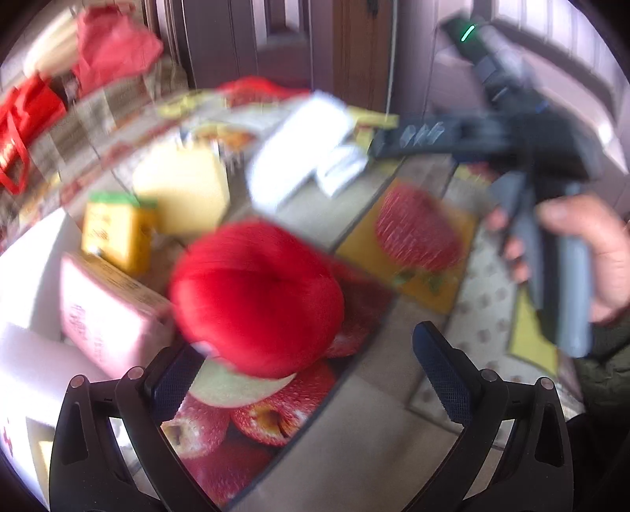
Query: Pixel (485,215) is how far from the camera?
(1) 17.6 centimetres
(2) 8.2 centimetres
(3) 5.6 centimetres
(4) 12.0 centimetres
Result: (1)
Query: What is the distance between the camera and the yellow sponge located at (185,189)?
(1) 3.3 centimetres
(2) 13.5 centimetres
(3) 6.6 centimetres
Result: (2)
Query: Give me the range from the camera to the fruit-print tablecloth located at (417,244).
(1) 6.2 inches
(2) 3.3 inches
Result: (1)
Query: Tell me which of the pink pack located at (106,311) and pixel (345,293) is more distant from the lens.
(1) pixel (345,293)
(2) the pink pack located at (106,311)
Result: (1)
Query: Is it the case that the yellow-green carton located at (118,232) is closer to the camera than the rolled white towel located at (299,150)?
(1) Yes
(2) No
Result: (1)
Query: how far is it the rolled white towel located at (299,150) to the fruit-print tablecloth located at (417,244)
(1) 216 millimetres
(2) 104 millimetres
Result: (2)
